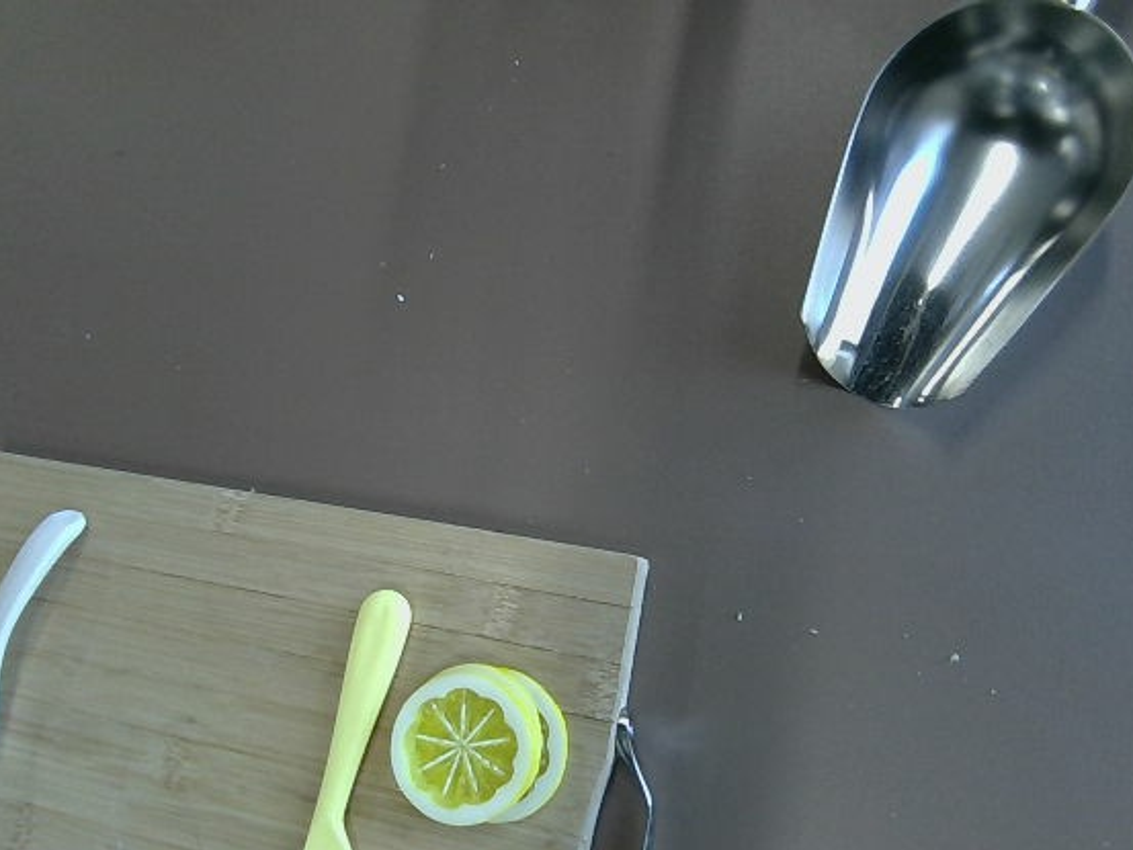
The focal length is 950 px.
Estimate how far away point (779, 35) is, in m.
0.403
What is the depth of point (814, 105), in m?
0.396
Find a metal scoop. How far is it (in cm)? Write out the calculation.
Location: (996, 144)
Edge pixels: (862, 111), (1062, 271)
Span in the image = √((1062 - 862)² + (271 - 111)²) = 256 px
Physical span ≈ 9.3 cm
Distance = focal length × physical span / span in the image = 950 × 9.3 / 256 = 34.5 cm
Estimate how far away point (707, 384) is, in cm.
39.1
